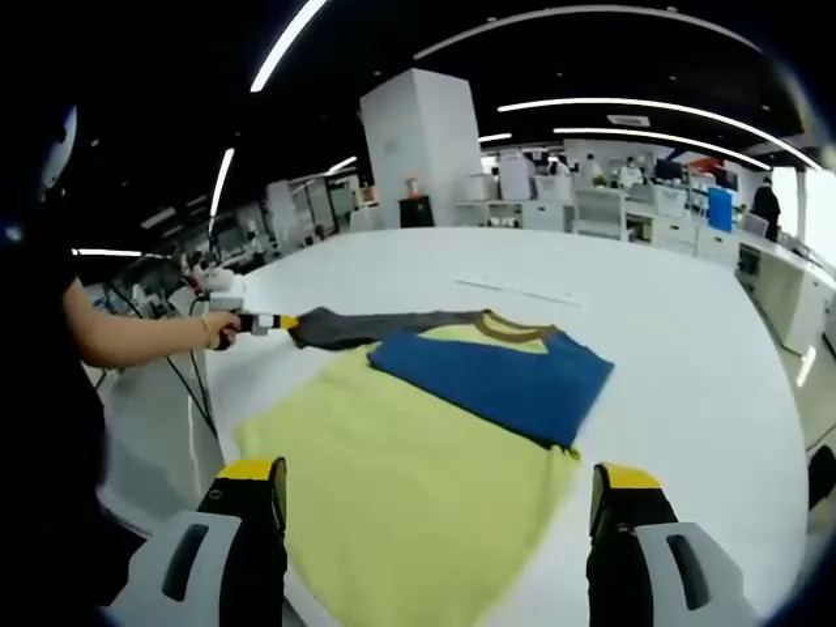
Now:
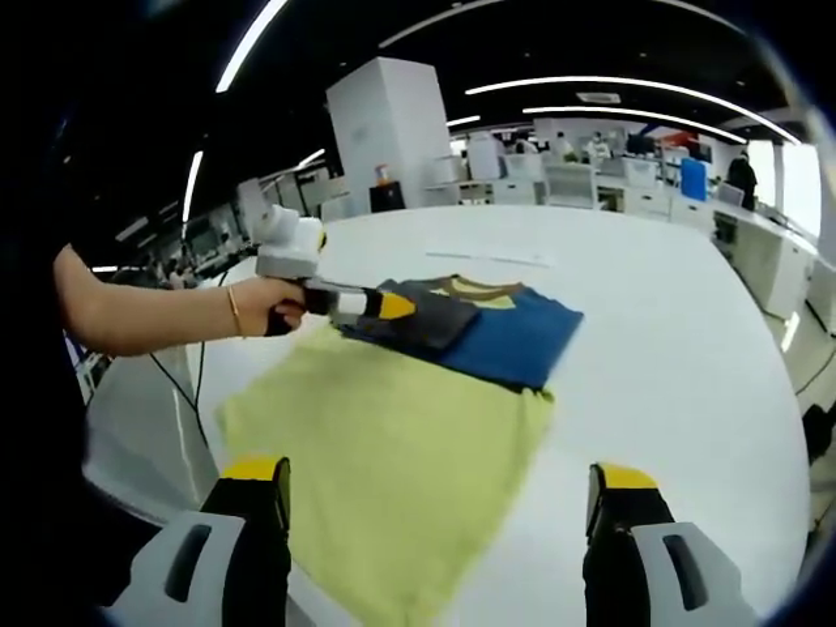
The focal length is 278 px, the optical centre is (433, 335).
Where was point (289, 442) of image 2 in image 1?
[307, 471]
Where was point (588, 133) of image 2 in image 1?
[617, 157]
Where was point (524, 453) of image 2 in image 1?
[545, 511]
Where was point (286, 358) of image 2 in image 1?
[308, 382]
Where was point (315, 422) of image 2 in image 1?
[337, 457]
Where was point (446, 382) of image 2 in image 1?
[473, 429]
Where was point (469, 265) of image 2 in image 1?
[500, 299]
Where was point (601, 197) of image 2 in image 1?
[629, 225]
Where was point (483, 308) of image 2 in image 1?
[514, 351]
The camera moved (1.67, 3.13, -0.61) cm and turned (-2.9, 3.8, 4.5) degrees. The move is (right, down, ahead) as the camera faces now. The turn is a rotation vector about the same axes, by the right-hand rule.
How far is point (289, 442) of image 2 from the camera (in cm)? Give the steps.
Match in image 1: (307, 471)
Lens distortion: too large to triangulate
Depth by eye ≈ 24.6 cm
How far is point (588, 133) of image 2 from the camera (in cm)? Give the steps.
Match in image 1: (617, 157)
Lens distortion: too large to triangulate
Depth by eye ≈ 426.5 cm
